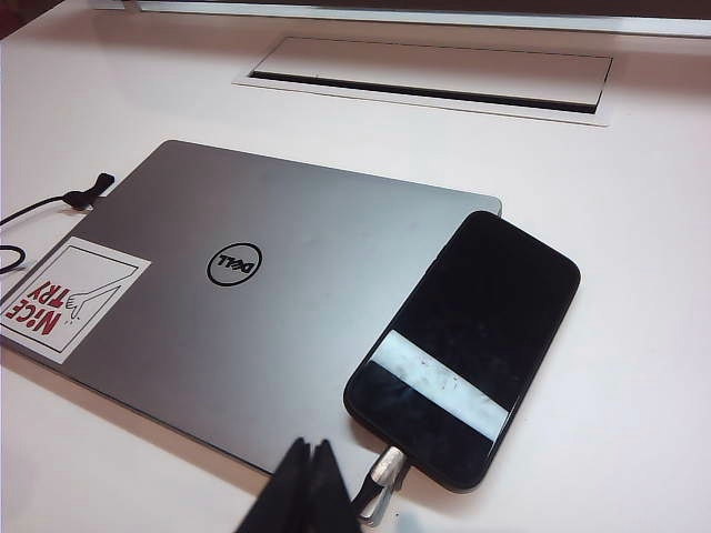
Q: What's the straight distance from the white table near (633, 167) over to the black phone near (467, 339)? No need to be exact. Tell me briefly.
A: Approximately 21 cm.
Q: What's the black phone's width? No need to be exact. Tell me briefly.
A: 8 cm, roughly.
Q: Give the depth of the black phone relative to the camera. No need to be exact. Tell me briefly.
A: 28 cm, roughly.
